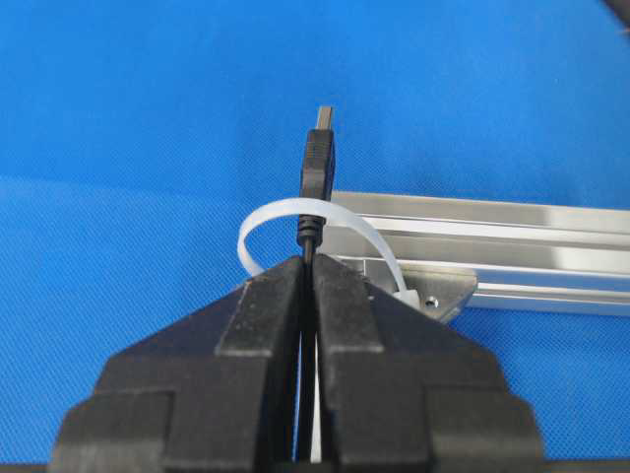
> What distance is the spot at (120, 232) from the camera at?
24.3cm
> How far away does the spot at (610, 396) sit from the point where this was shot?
20.8cm
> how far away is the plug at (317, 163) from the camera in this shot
16.5cm
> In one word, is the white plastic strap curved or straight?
Curved
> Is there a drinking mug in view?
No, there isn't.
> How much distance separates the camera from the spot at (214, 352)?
8.2cm
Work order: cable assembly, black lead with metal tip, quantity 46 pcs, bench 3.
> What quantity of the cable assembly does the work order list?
46 pcs
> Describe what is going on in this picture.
Black gripper fingers are holding a thin black cable with a metal tip pointing up. A white plastic strap arcs around it, and a silver metal rail with a bracket lies behind. The surface underneath is bright blue.
